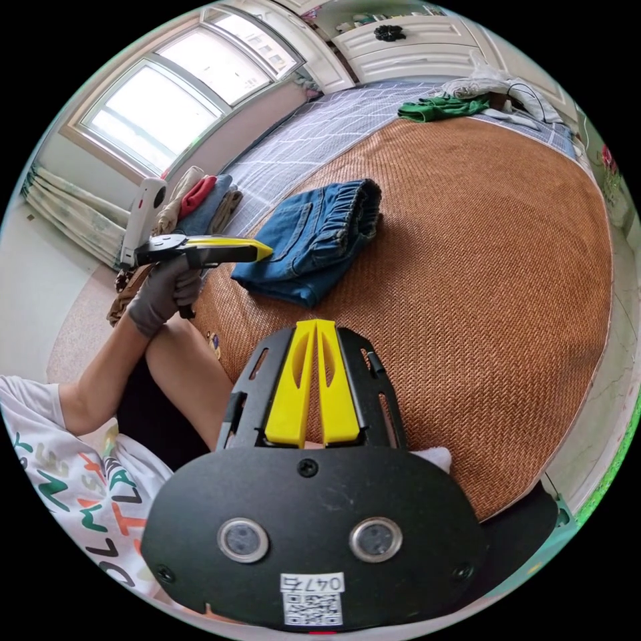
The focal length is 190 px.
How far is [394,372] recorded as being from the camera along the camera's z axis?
0.169 metres

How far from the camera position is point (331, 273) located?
0.227 meters

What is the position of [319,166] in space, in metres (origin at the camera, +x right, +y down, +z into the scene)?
(-0.010, -0.435, 0.400)

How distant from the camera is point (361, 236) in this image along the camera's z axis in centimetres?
21.6

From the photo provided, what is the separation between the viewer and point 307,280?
0.753ft

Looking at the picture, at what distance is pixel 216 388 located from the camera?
0.233 m

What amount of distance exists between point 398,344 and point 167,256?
0.295 m

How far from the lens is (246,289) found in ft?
1.072

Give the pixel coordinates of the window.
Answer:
[179,86]

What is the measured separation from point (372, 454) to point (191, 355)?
307 mm

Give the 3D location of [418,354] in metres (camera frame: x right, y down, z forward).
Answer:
(0.090, 0.025, 0.164)

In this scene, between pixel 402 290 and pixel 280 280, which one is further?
pixel 280 280

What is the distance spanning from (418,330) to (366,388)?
12.3cm

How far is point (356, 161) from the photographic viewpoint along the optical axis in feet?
1.095

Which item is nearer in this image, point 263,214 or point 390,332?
point 390,332

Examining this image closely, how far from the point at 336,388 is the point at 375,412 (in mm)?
19

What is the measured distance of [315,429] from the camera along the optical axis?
18.9cm
